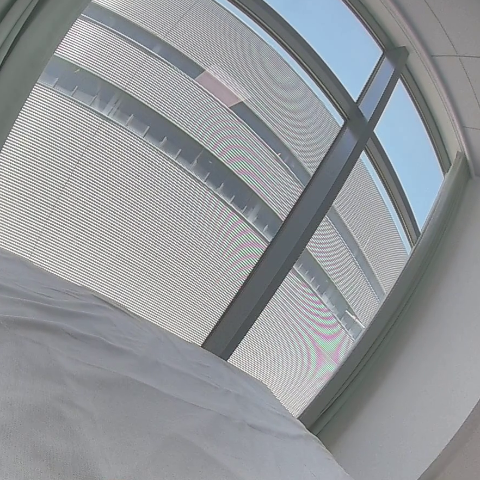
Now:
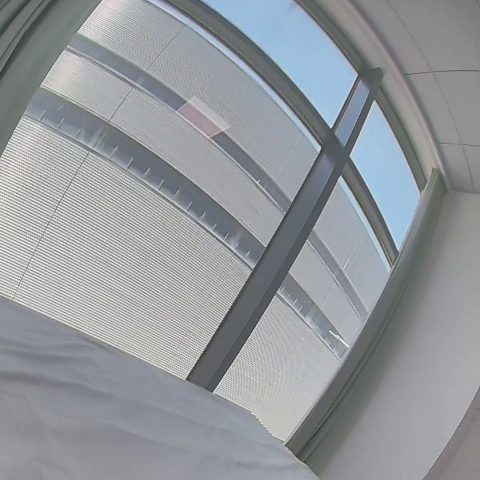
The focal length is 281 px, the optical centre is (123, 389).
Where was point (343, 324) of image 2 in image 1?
[359, 303]
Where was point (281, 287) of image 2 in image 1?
[297, 262]
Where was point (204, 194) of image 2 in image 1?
[223, 163]
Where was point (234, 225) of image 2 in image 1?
[253, 198]
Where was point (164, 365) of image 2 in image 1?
[178, 332]
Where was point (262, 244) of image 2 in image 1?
[280, 217]
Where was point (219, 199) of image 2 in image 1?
[237, 168]
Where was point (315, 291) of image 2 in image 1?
[333, 269]
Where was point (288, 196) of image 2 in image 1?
[308, 170]
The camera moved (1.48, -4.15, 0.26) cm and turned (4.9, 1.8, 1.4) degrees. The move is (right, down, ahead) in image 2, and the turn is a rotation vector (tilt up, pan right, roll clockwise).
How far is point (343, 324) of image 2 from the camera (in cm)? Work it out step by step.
Match in image 1: (359, 303)
Lens distortion: too large to triangulate
Depth ≈ 158.3 cm
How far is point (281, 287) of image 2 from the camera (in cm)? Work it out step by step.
Match in image 1: (297, 262)
Lens distortion: too large to triangulate
Depth ≈ 131.5 cm
